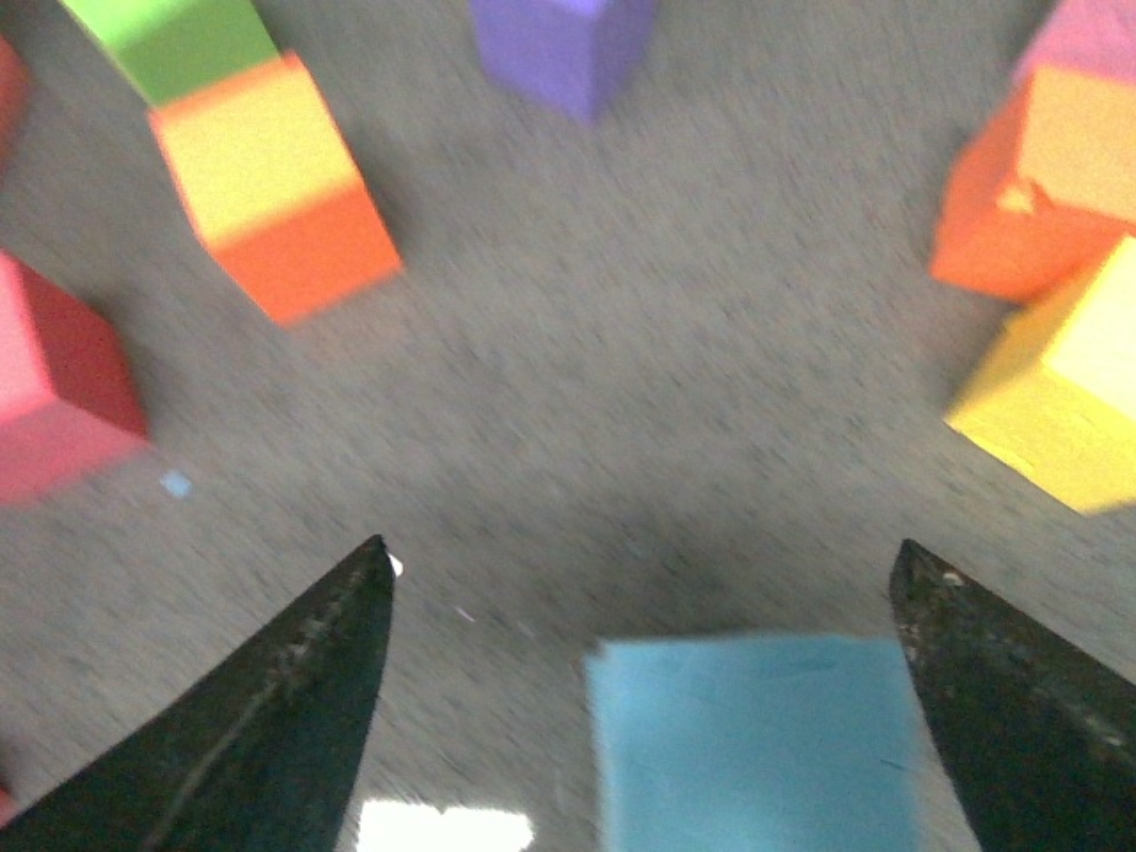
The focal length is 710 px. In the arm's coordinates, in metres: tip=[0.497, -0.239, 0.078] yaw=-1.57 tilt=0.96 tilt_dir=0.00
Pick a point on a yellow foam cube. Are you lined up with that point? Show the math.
Yellow foam cube: pixel (1048, 403)
Where the gripper would land, going straight down: (580, 682)
Error right in the image: about 0.150 m
Error up in the image: about 0.084 m
Image right, in the arm's axes = (cos(yaw), sin(yaw)) = (cos(-1.57), sin(-1.57)) = (0.001, -1.000)
Image up, in the arm's axes = (-sin(yaw), cos(yaw)) = (1.000, 0.001)
Move = error right * image right + error up * image up = 0.150 * (0.001, -1.000) + 0.084 * (1.000, 0.001) = (0.084, -0.150) m
Goal = tip + move = (0.497, -0.239) + (0.084, -0.150) = (0.581, -0.389) m
Distance to move = sqrt(0.084^2 + (-0.150)^2) = 0.172 m
Lined up (within 0.02 m)? 0.172 >= 0.02, so no
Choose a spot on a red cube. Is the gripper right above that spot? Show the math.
Red cube: pixel (73, 418)
Where the gripper would land, going straight down: (580, 682)
Error right in the image: about -0.177 m
Error up in the image: about 0.078 m
Image right, in the arm's axes = (cos(yaw), sin(yaw)) = (cos(-1.57), sin(-1.57)) = (0.001, -1.000)
Image up, in the arm's axes = (-sin(yaw), cos(yaw)) = (1.000, 0.001)
Move = error right * image right + error up * image up = -0.177 * (0.001, -1.000) + 0.078 * (1.000, 0.001) = (0.078, 0.177) m
Goal = tip + move = (0.497, -0.239) + (0.078, 0.177) = (0.575, -0.062) m
Distance to move = sqrt(0.078^2 + 0.177^2) = 0.193 m
Lined up (within 0.02 m)? 0.193 >= 0.02, so no
